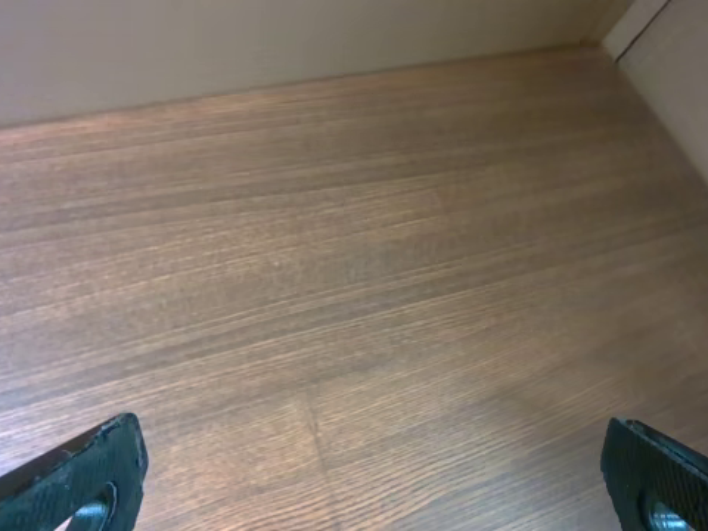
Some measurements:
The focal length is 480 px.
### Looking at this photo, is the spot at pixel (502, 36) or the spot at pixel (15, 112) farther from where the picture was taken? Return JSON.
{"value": "spot at pixel (502, 36)"}

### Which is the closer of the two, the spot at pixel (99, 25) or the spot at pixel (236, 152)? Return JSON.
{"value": "spot at pixel (99, 25)"}

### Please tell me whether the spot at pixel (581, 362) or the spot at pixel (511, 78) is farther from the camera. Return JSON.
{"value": "spot at pixel (511, 78)"}

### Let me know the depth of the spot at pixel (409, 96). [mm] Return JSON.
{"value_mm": 496}

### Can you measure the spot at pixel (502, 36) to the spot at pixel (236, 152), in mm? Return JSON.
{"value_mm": 324}

